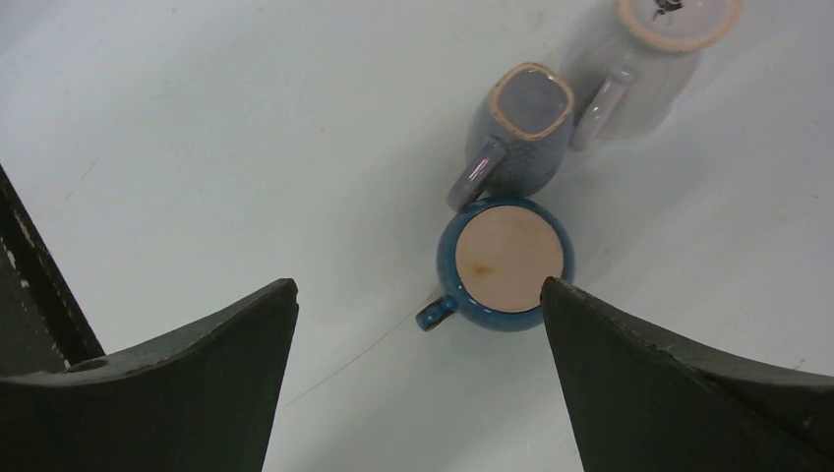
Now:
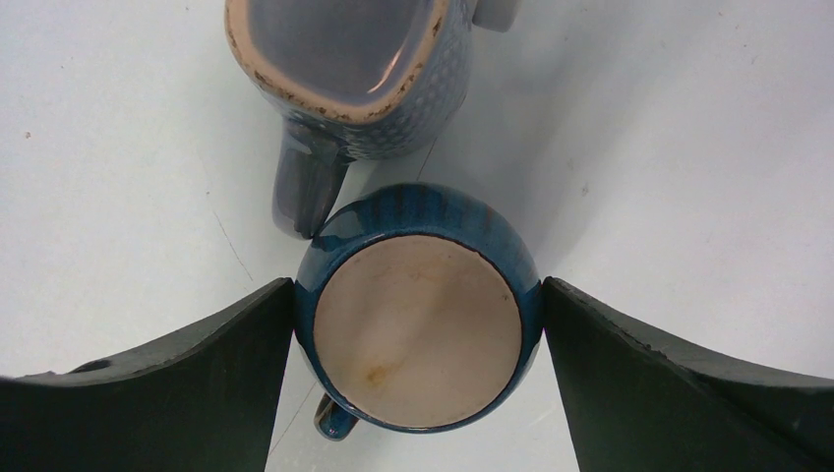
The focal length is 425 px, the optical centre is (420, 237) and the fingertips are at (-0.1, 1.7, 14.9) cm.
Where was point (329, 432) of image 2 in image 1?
[428, 317]
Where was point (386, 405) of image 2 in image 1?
[480, 290]
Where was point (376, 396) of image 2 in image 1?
[476, 283]
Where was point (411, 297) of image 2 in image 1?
[512, 236]
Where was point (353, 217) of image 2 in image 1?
[492, 196]
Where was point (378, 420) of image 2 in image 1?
[472, 297]
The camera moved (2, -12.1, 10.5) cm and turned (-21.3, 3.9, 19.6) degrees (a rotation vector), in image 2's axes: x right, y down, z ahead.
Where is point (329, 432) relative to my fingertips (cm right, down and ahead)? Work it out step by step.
Same point in image 1: (428, 317)
Lens distortion: small
With the camera's turn undone = (428, 317) rotated by (21.3, -3.9, -19.6) degrees = (399, 158)
Parallax in y = 158 − 432 = -274 px
Pixels from centre = 158 − 237 = -79 px
Depth = (focal length × move down − pixels from centre × move ahead) ÷ parallax = (425 × (-12.1) − (-79) × 10.5) ÷ (-274) = (-5142.5 − (-829.5)) ÷ (-274) = -4313 ÷ (-274) = 15.7 cm
Right of the camera = (x − centre x) × depth ÷ focal length = (329 − 420) × 15.7 ÷ 425 = -3.4 cm
Down from the camera = (y − centre y) × depth ÷ focal length = (432 − 237) × 15.7 ÷ 425 = 7.2 cm
From the fingertips = (right, down, depth) − fingertips = (-3.4, 7.2, 15.7) − (-0.1, 1.7, 14.9) = (-3.3, 5.5, 0.8) cm
Between the fingers? no
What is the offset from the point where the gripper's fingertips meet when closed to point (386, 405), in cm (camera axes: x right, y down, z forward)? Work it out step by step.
Same point in image 1: (480, 290)
Lens distortion: small
With the camera's turn undone = (480, 290) rotated by (21.3, -3.9, -19.6) degrees = (439, 114)
Parallax in y = 114 − 405 = -291 px
Pixels from centre = 114 − 237 = -123 px
Depth = (focal length × move down − pixels from centre × move ahead) ÷ parallax = (425 × (-12.1) − (-123) × 10.5) ÷ (-291) = (-5142.5 − (-1291.5)) ÷ (-291) = -3851 ÷ (-291) = 13.2 cm
Right of the camera = (x − centre x) × depth ÷ focal length = (386 − 420) × 13.2 ÷ 425 = -1.1 cm
Down from the camera = (y − centre y) × depth ÷ focal length = (405 − 237) × 13.2 ÷ 425 = 5.2 cm
From the fingertips = (right, down, depth) − fingertips = (-1.1, 5.2, 13.2) − (-0.1, 1.7, 14.9) = (-1.0, 3.5, -1.7) cm
Between the fingers? maybe
